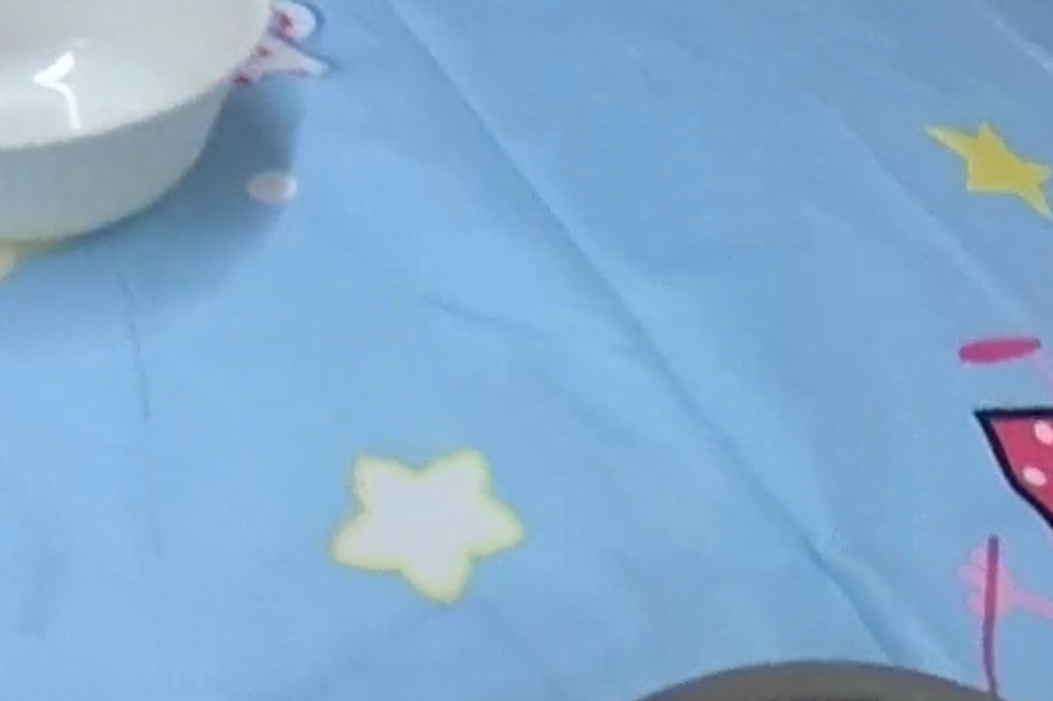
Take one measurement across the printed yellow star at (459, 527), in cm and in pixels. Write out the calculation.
Actual size ≈ 3.5 cm
Edges: (355, 499), (517, 543)
Apparent size = √((517 − 355)² + (543 − 499)²) = 168 px
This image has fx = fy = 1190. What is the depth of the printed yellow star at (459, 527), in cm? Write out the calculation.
Depth = focal length × actual size / apparent size = 1190 × 3.5 / 168 = 24.8 cm
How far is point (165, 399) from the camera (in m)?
0.252
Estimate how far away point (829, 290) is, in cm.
31.5
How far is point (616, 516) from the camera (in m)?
0.254
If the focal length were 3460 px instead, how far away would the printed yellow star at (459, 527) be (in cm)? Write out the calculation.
Depth = focal length × actual size / apparent size = 3460 × 3.5 / 168 = 72.1 cm
